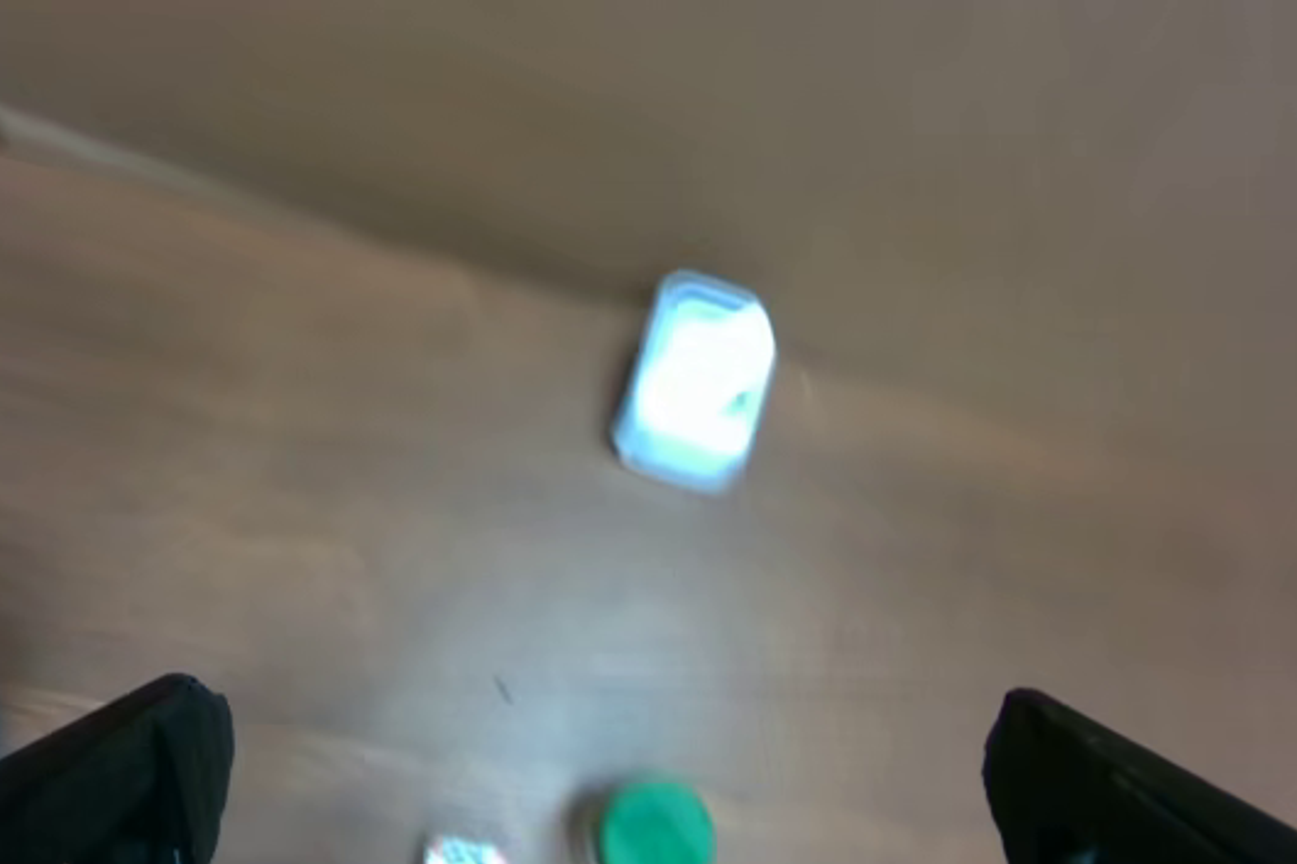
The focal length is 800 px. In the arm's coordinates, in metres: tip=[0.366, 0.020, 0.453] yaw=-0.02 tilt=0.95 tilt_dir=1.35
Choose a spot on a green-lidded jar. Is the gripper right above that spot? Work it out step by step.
Green-lidded jar: pixel (652, 823)
Going straight down, the gripper lands at: (399, 815)
Offset right in the image ≈ 0.135 m
Offset up in the image ≈ -0.003 m
Image right, in the arm's axes = (cos(yaw), sin(yaw)) = (cos(-0.02), sin(-0.02)) = (1.000, -0.020)
Image up, in the arm's axes = (-sin(yaw), cos(yaw)) = (0.020, 1.000)
Move = offset right × image right + offset up × image up = 0.135 × (1.000, -0.020) + (-0.003) × (0.020, 1.000) = (0.135, -0.006) m
Target = tip + move = (0.366, 0.020) + (0.135, -0.006) = (0.501, 0.014) m
Distance to move = √(0.135² + (-0.006)²) = 0.135 m
Lined up (within 0.02 m)? 0.135 ≥ 0.02, so no
